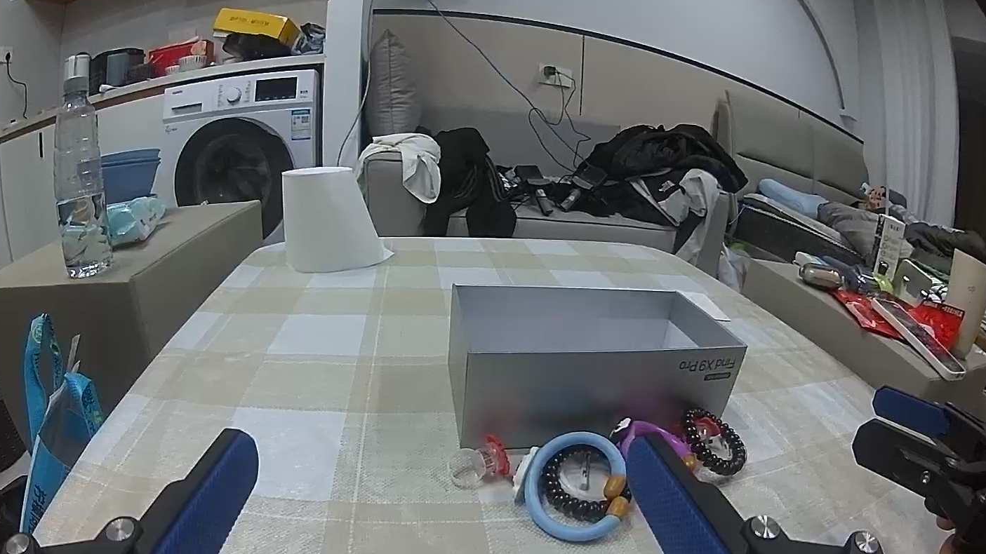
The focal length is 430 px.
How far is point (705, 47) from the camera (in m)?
1.718
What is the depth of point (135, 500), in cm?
17.1
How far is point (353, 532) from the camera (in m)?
0.179
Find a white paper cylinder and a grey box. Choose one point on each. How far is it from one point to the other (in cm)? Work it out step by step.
White paper cylinder: at (328, 224), depth ≈ 48.7 cm
Grey box: at (542, 364), depth ≈ 21.5 cm
Offset in the image plane ≈ 22.5 cm
Depth offset = 48.7 - 21.5 = 27.2 cm
Straight-line distance = sqrt(offset in the image plane^2 + depth offset^2) = sqrt(22.5^2 + 27.2^2) = 35.3 cm
